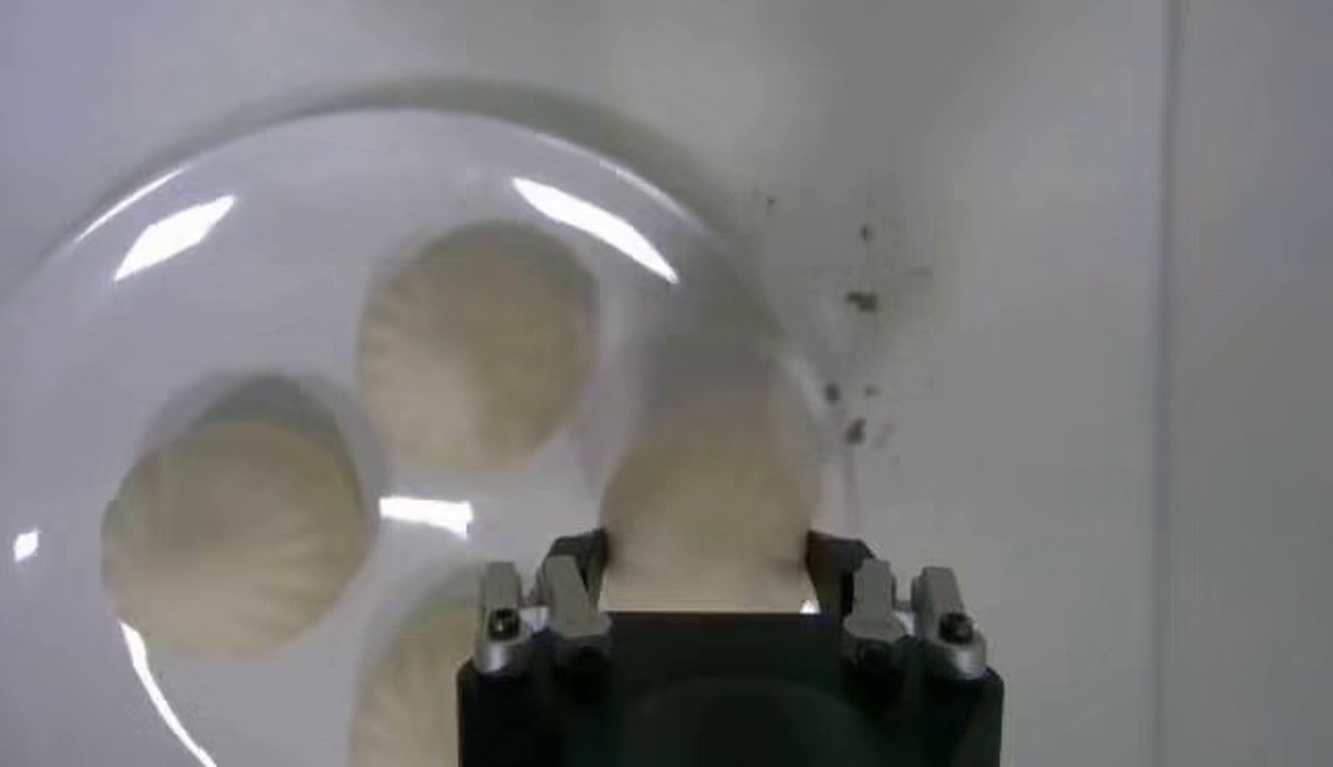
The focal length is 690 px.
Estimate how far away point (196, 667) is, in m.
0.245
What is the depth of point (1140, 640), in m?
0.326
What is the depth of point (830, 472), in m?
0.275
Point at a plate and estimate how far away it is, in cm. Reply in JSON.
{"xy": [196, 297], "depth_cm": 23.7}
